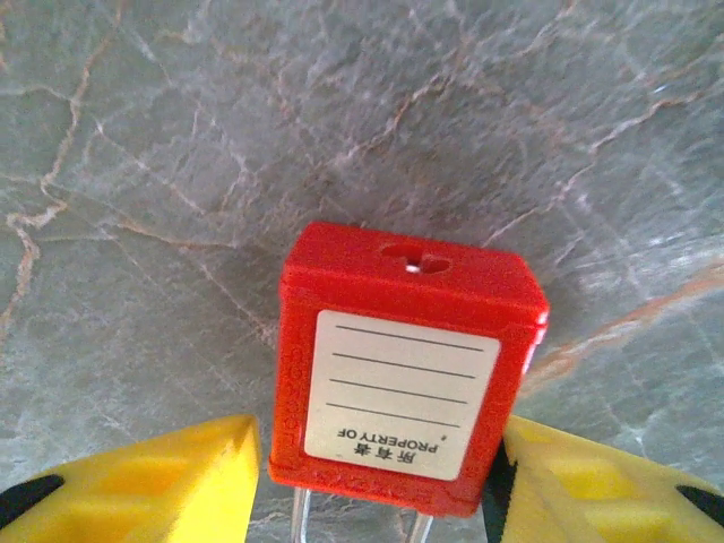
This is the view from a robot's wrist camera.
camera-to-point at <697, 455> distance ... 93 millimetres
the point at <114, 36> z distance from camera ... 71 millimetres
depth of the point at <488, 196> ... 75 millimetres
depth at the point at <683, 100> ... 66 millimetres
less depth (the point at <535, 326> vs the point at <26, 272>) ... The point at <535, 326>
